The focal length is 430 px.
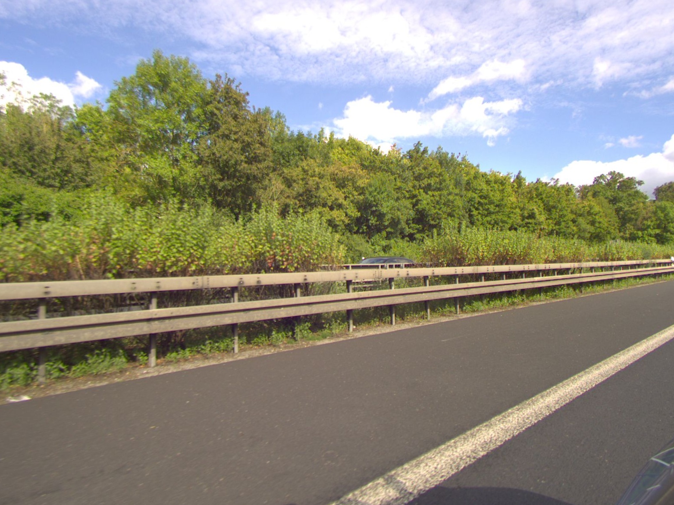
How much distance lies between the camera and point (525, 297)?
1418 centimetres

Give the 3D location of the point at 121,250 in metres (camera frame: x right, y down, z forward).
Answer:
(-2.94, -0.02, 5.73)

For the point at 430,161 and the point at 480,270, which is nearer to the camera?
the point at 480,270

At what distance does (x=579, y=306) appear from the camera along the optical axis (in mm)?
11595

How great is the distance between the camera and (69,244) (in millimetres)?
5315

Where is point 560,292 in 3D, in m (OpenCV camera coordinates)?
(7.98, 1.36, 15.62)

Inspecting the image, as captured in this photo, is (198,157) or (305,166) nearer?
(198,157)

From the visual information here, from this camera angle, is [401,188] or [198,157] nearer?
[198,157]

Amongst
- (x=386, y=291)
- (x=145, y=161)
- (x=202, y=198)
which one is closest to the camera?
(x=386, y=291)

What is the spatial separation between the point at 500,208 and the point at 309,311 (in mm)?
46967

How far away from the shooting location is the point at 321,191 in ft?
104

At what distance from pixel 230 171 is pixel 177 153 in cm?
385

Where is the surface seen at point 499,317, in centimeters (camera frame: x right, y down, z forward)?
(359, 138, 964)

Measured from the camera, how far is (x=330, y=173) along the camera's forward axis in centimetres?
3468

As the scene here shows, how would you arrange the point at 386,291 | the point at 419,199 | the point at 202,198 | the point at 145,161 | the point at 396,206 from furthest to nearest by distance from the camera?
the point at 419,199
the point at 396,206
the point at 202,198
the point at 145,161
the point at 386,291

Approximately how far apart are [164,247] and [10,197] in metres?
18.5

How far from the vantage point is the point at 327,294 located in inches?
378

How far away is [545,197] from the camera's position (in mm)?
64654

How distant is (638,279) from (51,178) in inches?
1281

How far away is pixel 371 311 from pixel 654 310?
7.33m

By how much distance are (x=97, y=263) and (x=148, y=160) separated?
759 inches

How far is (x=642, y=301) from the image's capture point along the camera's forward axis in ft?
42.7

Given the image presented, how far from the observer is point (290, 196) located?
101ft
